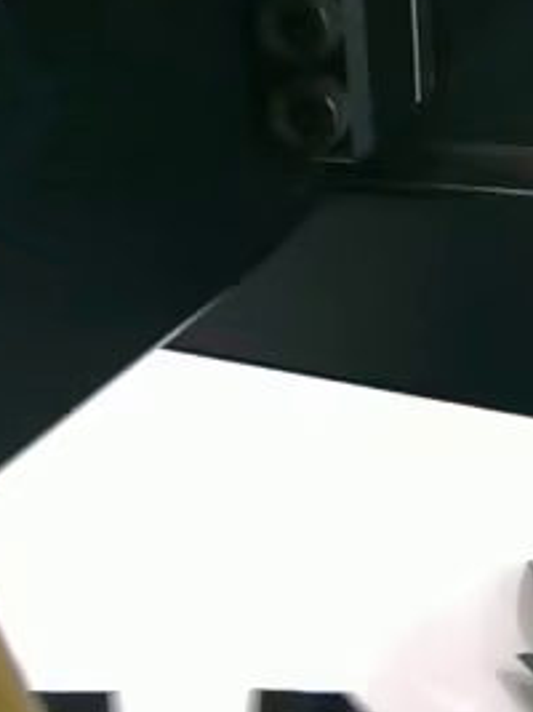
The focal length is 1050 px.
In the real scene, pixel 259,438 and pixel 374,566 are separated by 8.4 cm, point to point.
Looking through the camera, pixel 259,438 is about 54.9 cm away.
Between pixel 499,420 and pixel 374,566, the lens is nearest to pixel 374,566.
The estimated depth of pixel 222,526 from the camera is 48.9 cm.
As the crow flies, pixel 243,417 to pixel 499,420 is 20.9 cm.
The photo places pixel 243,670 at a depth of 43.5 cm.
